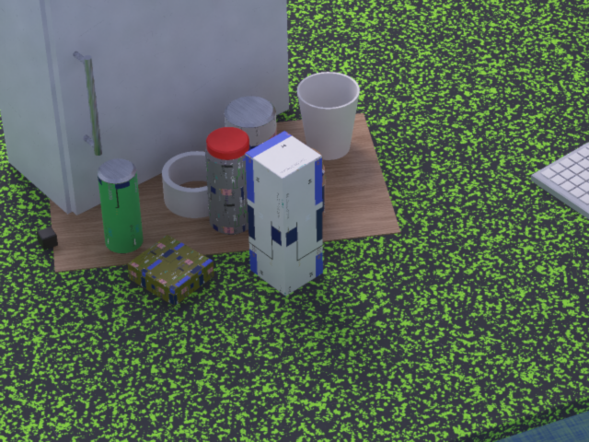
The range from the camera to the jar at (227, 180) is two hundred thirty-seven centimetres.
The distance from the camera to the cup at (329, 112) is two hundred fifty centimetres.
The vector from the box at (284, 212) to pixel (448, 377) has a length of thirty centimetres.
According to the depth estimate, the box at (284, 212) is two hundred twenty-five centimetres from the camera.
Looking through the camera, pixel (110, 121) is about two hundred forty-two centimetres away.
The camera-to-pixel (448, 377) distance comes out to two hundred twenty-three centimetres.
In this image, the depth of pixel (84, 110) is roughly two hundred thirty-eight centimetres.
